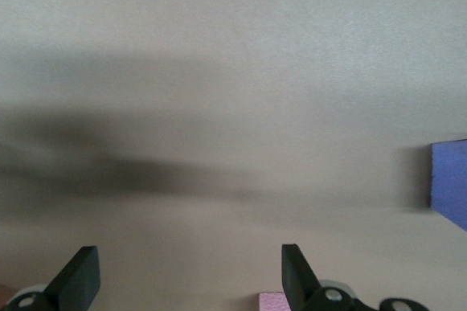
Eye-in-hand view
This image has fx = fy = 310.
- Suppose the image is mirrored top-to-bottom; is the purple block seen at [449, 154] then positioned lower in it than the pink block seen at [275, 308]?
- yes
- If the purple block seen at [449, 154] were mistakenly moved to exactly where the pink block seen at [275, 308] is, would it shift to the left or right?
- left
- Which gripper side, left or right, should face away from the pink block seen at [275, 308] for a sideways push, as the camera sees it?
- left
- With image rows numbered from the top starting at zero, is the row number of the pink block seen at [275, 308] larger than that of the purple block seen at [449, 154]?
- yes
